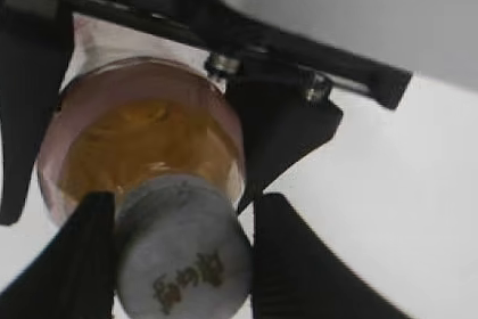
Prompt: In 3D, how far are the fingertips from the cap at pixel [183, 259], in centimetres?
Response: Measured at the fingertips, my distance to the cap at pixel [183, 259] is 1.3 cm.

